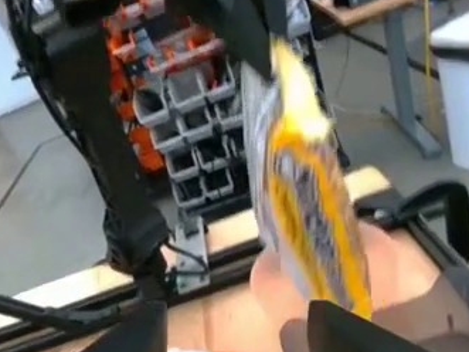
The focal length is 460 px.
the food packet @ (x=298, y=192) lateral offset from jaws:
3.1 centimeters to the right
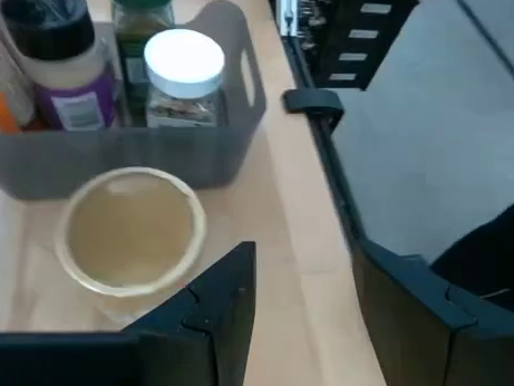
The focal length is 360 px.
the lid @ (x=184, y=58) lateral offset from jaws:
5.8 centimeters to the left
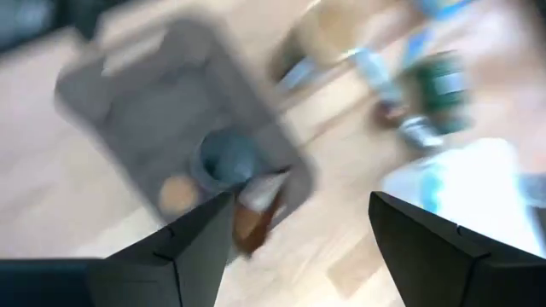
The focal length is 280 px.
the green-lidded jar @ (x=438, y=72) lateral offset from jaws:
20.3 centimeters to the right
